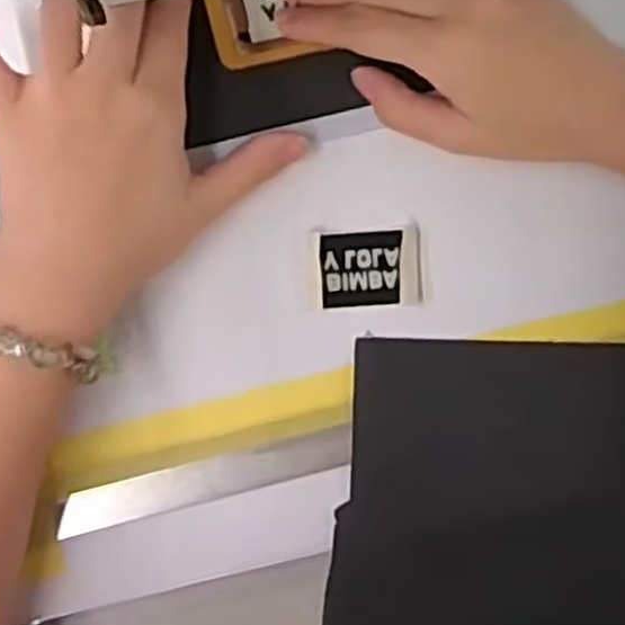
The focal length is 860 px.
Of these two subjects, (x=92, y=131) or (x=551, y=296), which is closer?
(x=92, y=131)

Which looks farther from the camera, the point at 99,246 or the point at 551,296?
the point at 551,296

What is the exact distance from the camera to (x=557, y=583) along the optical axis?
39.3cm

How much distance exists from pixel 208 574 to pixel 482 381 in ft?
0.489

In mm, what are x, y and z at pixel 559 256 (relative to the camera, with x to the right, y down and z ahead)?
(110, -25, 374)

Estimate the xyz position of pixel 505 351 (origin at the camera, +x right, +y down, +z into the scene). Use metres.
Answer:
(0.086, 0.018, 0.377)

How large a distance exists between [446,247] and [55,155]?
0.540 ft

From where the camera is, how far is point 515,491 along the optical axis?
0.390 m

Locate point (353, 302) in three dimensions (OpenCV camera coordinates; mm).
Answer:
(18, -5, 375)

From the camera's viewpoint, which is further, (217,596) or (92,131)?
(217,596)

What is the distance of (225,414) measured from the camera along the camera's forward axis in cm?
38.2

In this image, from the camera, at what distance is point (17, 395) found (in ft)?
1.098

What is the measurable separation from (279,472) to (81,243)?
0.426 feet

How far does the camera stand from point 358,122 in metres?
0.375

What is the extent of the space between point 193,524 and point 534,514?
156mm

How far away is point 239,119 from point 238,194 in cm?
3.7

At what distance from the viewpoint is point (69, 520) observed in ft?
1.248

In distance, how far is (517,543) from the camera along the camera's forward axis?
39.4cm

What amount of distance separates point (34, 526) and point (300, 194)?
179 millimetres

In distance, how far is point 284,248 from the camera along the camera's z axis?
0.375 m

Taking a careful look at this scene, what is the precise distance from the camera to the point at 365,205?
0.376 meters
